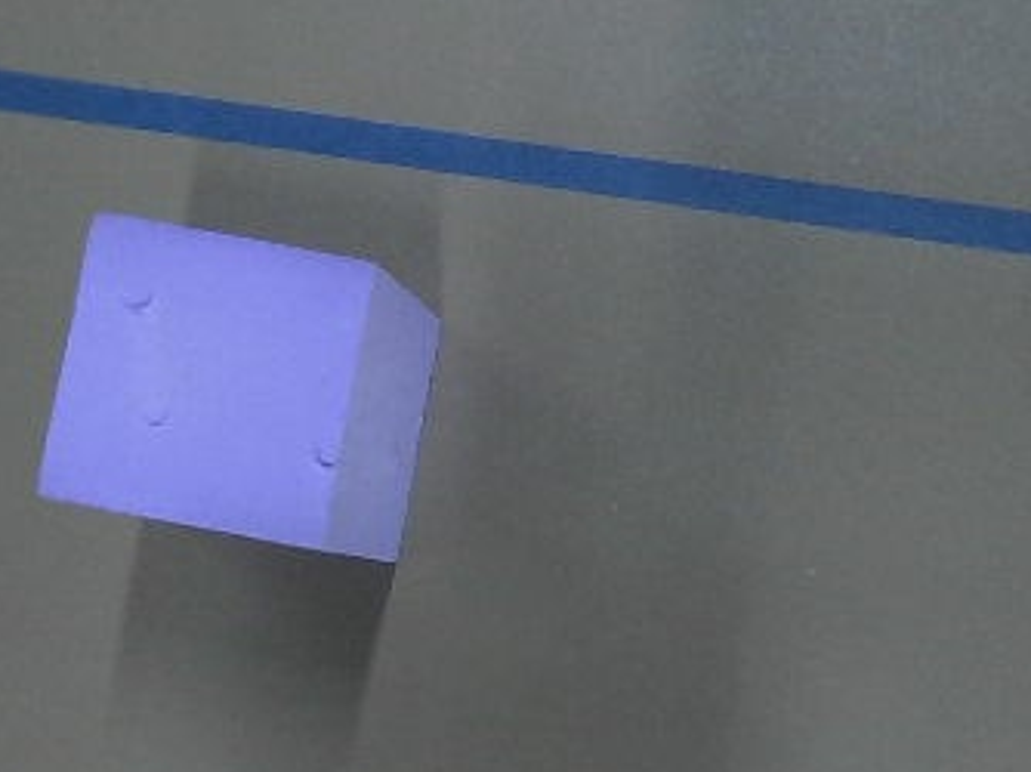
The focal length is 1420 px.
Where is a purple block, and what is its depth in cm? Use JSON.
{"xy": [245, 378], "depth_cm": 28.9}
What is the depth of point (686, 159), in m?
0.365
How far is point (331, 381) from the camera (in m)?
0.288
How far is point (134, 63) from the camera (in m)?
0.381
